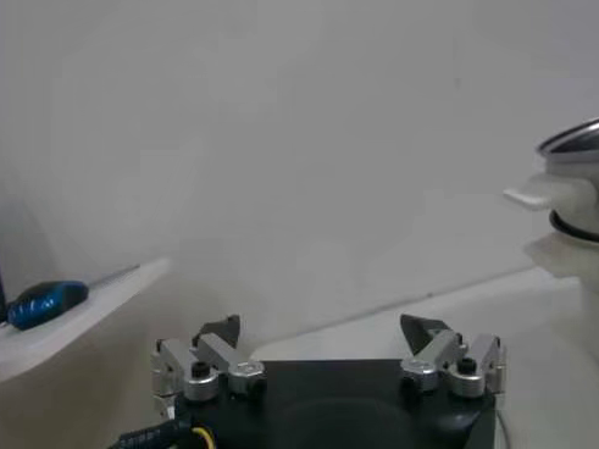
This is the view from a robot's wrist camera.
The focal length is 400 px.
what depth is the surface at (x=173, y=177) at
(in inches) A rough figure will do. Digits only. 27
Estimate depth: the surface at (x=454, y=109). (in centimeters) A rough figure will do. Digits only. 61
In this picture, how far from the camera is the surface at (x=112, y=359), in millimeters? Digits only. 745
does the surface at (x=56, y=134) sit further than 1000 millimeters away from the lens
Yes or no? no
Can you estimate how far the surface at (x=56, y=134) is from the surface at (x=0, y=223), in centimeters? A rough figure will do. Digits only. 20
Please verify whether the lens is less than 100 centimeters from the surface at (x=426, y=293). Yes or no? yes
